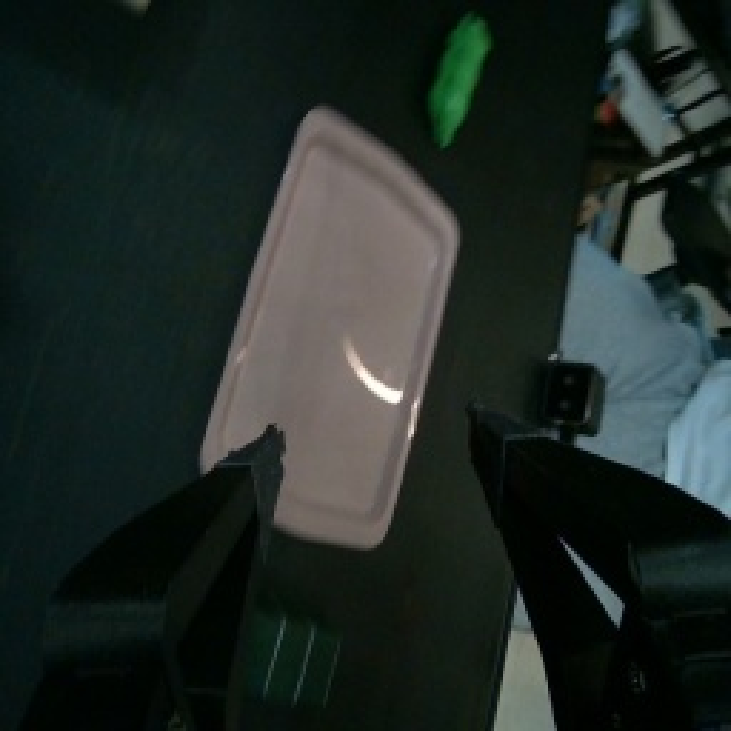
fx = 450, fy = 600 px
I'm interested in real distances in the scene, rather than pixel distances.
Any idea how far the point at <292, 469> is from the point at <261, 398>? Approx. 5 cm.
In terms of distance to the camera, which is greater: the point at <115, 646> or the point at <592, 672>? The point at <592, 672>.
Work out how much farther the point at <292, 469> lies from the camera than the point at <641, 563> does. Approx. 26 cm.
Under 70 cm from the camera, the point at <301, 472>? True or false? True.
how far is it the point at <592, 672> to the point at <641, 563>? Approx. 4 cm.
